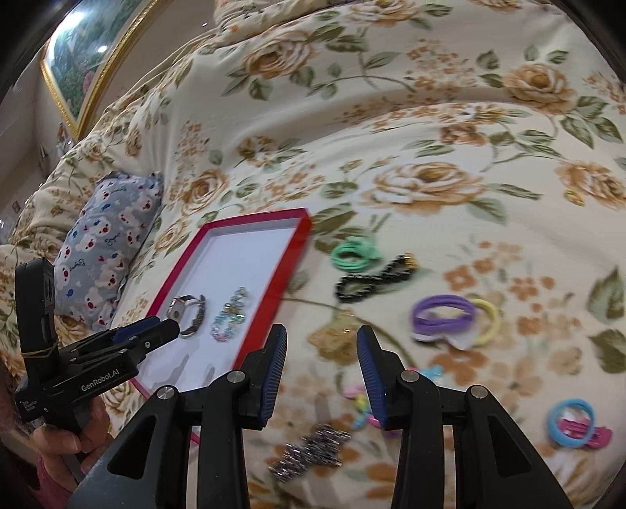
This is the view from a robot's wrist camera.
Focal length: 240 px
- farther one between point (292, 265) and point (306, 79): point (306, 79)
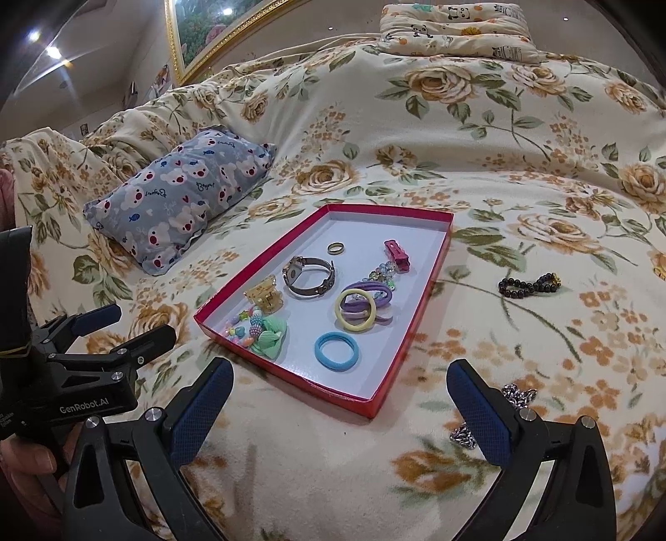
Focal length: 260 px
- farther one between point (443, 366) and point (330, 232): point (330, 232)
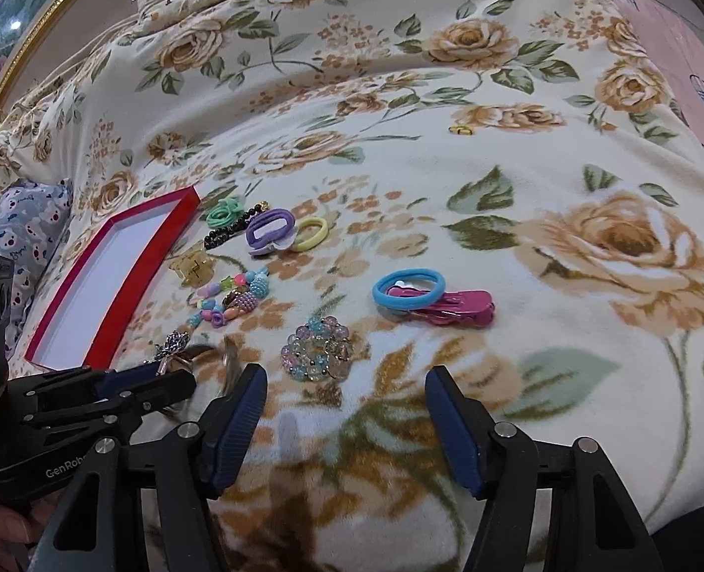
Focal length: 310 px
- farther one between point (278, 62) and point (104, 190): point (104, 190)
